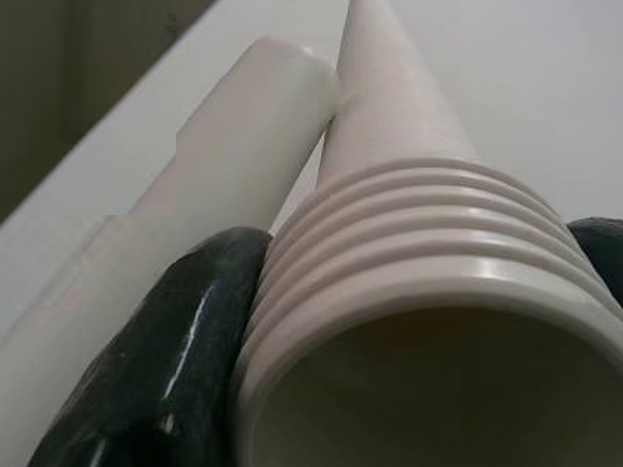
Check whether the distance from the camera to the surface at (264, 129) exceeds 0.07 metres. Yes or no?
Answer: Yes
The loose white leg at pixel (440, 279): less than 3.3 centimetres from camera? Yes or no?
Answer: No
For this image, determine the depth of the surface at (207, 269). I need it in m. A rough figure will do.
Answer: Around 0.07 metres.
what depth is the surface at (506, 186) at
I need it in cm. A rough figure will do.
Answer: That's 7 centimetres.
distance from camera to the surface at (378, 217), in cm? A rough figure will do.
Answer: Approximately 7 centimetres.
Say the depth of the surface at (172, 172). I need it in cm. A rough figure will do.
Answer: Its depth is about 11 centimetres.
